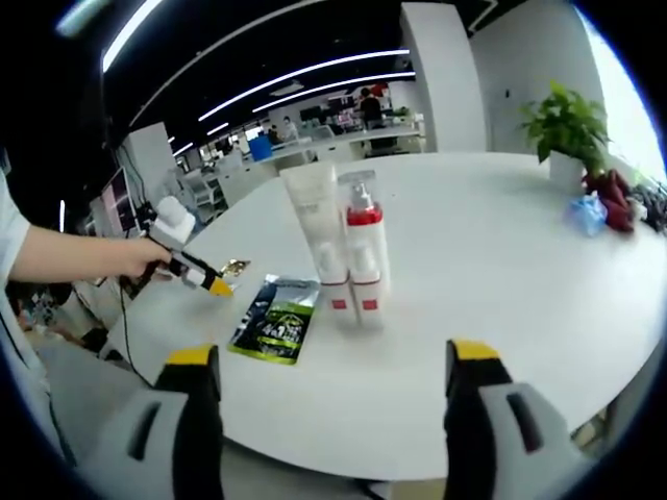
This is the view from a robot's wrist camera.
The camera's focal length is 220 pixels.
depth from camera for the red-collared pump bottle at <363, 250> 0.196 m
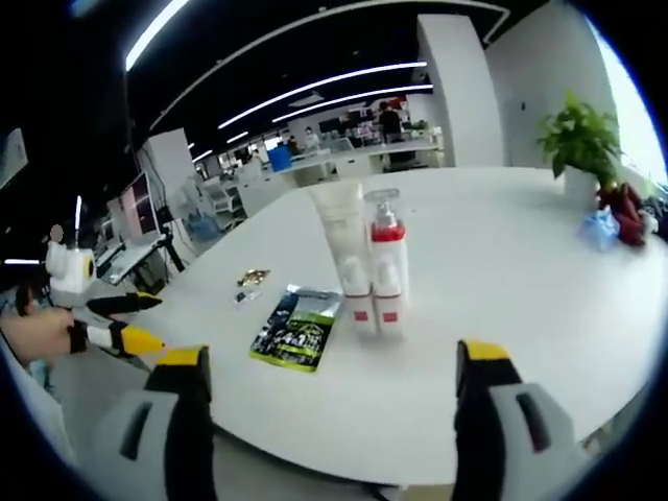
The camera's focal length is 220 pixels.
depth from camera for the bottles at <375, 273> 0.211 m
